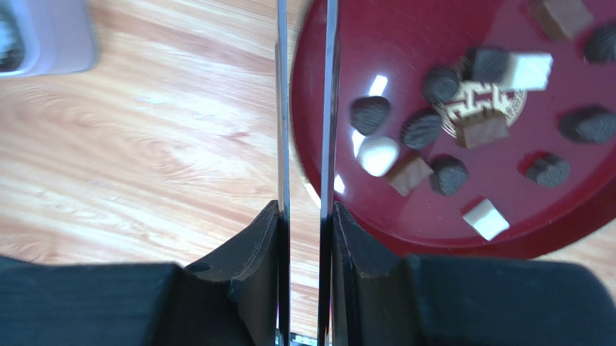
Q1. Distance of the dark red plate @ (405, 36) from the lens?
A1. Approx. 23.1 centimeters.

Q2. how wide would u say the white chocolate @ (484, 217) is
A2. Approx. 3.0 centimeters.

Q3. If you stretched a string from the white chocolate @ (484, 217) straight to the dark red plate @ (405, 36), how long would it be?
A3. Approx. 16.5 centimeters.

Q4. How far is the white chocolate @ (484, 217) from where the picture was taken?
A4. Approx. 26.5 centimeters.

